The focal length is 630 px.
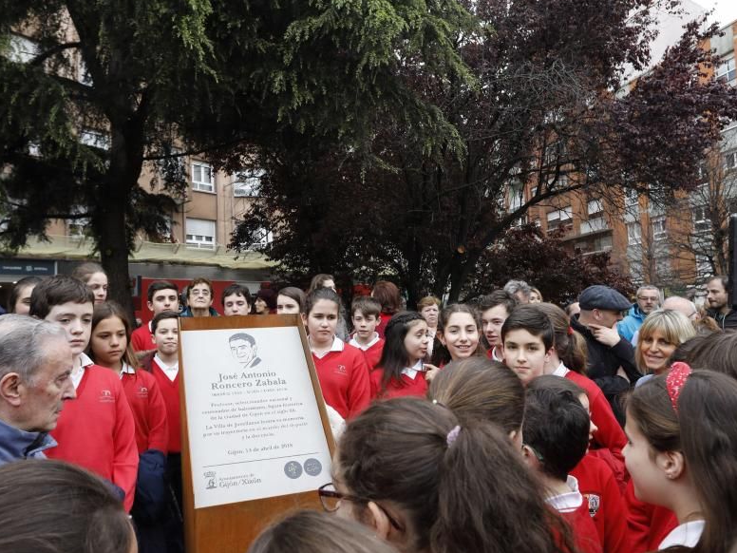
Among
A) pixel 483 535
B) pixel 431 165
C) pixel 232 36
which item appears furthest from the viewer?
pixel 431 165

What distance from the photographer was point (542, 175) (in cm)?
1383

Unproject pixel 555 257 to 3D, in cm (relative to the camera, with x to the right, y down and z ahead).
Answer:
(442, -44, 1507)

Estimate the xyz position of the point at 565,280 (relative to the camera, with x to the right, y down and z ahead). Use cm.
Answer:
(461, 10, 1487)

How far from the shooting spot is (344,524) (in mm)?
1109

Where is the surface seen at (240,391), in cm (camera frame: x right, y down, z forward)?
(-67, 61, 327)

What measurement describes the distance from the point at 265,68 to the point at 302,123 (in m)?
0.94

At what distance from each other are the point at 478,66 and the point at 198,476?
10805mm

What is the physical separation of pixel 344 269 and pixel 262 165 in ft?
10.7

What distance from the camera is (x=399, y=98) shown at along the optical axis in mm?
10129

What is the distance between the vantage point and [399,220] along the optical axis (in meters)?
13.3

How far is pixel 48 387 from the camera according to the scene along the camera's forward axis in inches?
90.2

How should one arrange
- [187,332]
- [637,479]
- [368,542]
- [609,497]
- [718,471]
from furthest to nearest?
1. [187,332]
2. [609,497]
3. [637,479]
4. [718,471]
5. [368,542]

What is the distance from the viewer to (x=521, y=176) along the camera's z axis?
45.0ft

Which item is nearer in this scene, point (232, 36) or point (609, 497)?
point (609, 497)

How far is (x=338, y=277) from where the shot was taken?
45.3 ft

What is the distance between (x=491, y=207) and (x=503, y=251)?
1.52 m

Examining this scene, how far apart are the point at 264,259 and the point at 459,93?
11304mm

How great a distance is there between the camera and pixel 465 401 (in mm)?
2427

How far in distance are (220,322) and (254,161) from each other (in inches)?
483

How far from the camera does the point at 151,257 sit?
2119cm

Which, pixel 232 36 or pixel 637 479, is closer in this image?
pixel 637 479

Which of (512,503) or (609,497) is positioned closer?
(512,503)
